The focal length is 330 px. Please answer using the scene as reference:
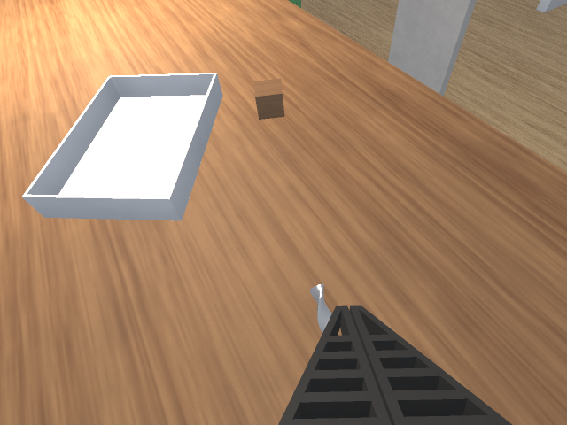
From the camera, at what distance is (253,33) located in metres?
0.440

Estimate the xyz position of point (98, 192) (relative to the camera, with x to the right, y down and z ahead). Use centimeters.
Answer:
(-15.7, -1.7, 28.1)

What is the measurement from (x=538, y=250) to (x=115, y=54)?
0.503 metres

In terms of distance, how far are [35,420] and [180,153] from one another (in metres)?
0.211

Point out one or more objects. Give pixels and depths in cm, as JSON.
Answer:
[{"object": "block", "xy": [269, 98], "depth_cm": 31.0}, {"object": "tray", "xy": [131, 150], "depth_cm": 31.0}]

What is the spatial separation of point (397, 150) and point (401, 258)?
0.106m

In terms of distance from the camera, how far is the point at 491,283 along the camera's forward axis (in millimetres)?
209

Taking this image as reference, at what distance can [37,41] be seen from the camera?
1.574ft

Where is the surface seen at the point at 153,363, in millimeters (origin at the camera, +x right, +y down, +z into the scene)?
(-77, 90, 196)

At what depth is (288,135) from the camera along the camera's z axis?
31.0 centimetres

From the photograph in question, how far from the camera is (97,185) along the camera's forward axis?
286 millimetres

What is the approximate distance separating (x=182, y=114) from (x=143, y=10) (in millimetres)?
303

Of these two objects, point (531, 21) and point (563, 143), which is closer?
point (563, 143)

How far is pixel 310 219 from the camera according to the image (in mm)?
250

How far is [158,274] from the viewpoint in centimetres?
23.2

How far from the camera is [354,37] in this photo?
223.9 cm

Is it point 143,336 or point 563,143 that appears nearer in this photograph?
point 143,336

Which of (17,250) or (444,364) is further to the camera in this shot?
(17,250)
